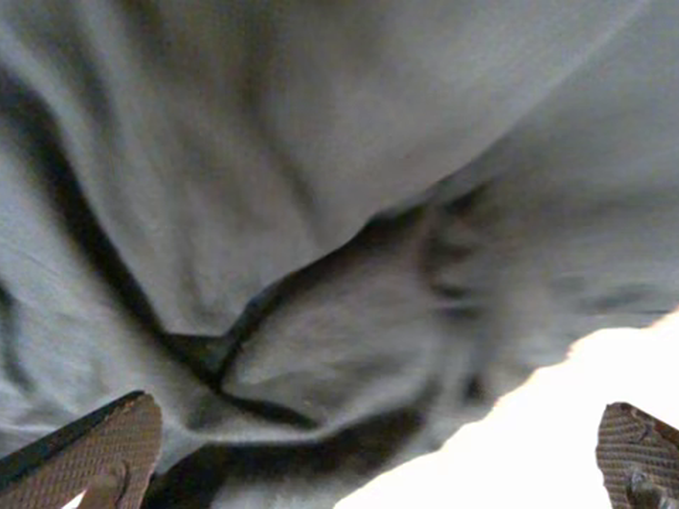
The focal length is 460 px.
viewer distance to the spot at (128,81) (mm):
106
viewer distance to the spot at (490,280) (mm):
143
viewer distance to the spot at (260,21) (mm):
95
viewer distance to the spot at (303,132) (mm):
110
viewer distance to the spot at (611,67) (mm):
102
